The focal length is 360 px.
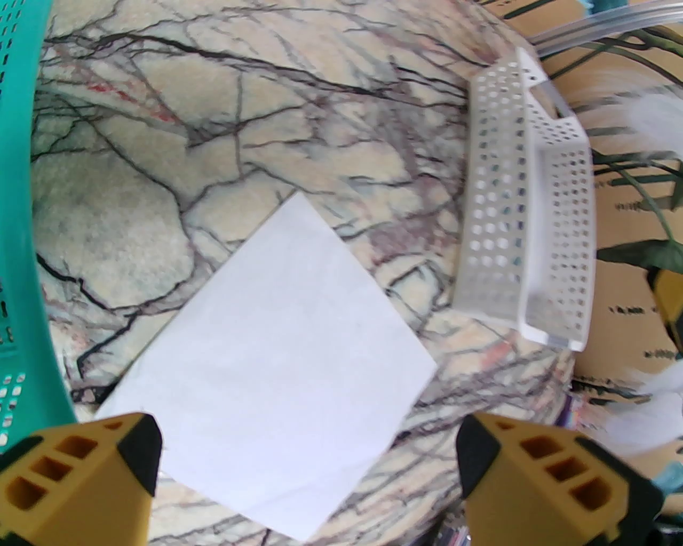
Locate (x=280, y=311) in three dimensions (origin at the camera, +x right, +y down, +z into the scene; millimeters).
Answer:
(-19, 31, 228)

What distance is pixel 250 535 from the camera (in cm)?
21.1

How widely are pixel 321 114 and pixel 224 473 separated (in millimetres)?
264

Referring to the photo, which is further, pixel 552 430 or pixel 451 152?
pixel 451 152

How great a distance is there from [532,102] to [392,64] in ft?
0.674

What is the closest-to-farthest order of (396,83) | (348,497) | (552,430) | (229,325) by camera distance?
(552,430) < (229,325) < (348,497) < (396,83)

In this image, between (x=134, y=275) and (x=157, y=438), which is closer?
(x=157, y=438)

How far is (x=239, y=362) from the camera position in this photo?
0.702 ft

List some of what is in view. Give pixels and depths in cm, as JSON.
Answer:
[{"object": "napkin", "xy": [272, 384], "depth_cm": 22.3}]

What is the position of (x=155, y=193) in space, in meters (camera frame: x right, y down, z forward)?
(-0.091, -0.041, 0.193)

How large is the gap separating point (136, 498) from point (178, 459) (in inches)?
5.60

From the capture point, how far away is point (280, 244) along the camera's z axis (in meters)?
0.229

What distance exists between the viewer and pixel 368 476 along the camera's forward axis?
26.3cm

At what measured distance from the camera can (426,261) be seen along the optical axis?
29.1cm

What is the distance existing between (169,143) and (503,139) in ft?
0.900

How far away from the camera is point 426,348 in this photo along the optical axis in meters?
0.291

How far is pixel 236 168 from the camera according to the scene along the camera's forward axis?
8.52 inches

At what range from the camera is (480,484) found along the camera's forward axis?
0.241ft
